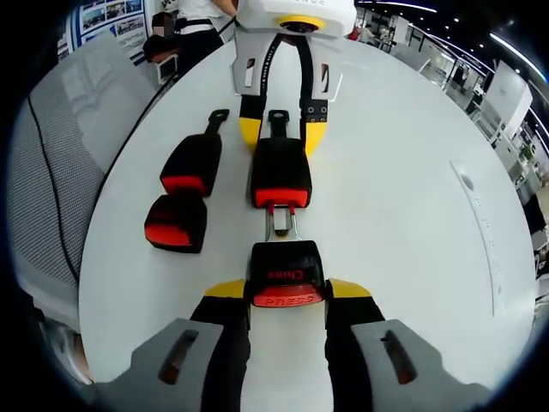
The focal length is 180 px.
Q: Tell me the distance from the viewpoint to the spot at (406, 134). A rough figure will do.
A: About 0.25 meters.
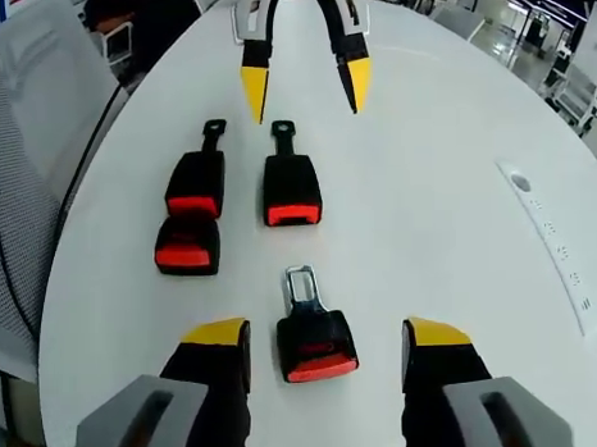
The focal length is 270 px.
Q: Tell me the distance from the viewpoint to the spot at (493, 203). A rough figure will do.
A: About 0.29 meters.
